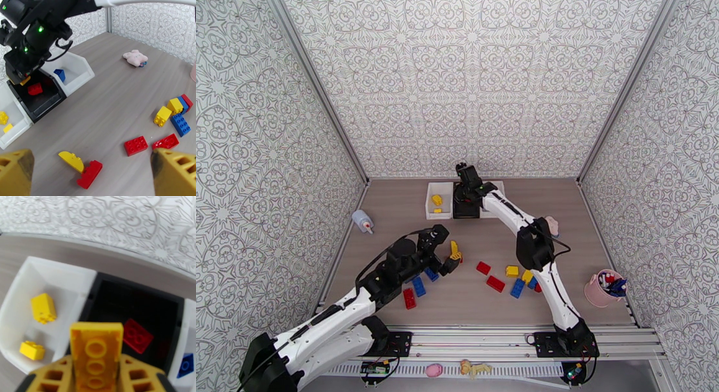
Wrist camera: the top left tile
As seen by the hand camera, should the hand move up or down to line up on the yellow curved lego at pixel (72, 161)? Answer: down
From the jaws, how far left or right is the red lego at pixel (89, 174)? Say it as you would aloud. Answer: two millimetres to the left
gripper to the yellow curved lego at pixel (72, 161): go left or go right? Answer: left
how far forward along the gripper's axis is the yellow curved lego at pixel (72, 161) relative to the finger tips
Say it as you would aloud. Answer: one hundred millimetres
The red lego at pixel (89, 174): still ahead of the fingertips after they advance 200 millimetres in the direction they face? Answer: no
